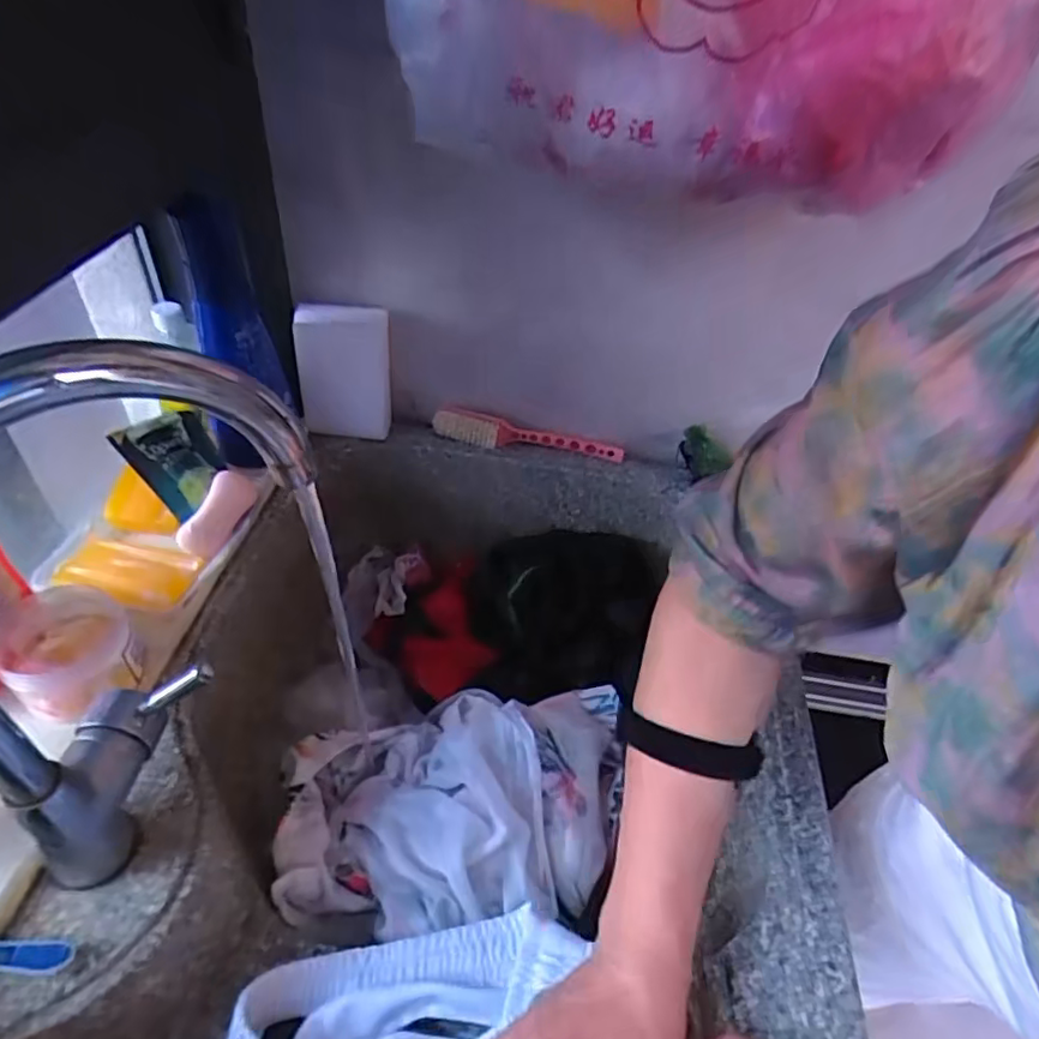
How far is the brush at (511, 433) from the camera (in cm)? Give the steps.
Opposite edges: (432, 418), (619, 463)
True size across the view ≈ 22.2 cm
Apparent size = sqrt((619 - 432)^2 + (463 - 418)^2) = 192 px
Focal length ≈ 680 px
Distance = focal length * true size / apparent size = 680 * 22.2 / 192 = 78.6 cm
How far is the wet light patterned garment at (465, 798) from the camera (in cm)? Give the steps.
Opposite edges: (279, 821), (615, 821)
True size across the view ≈ 29.4 cm
Apparent size = 615 - 279 = 336 px
Distance = focal length * true size / apparent size = 680 * 29.4 / 336 = 59.5 cm
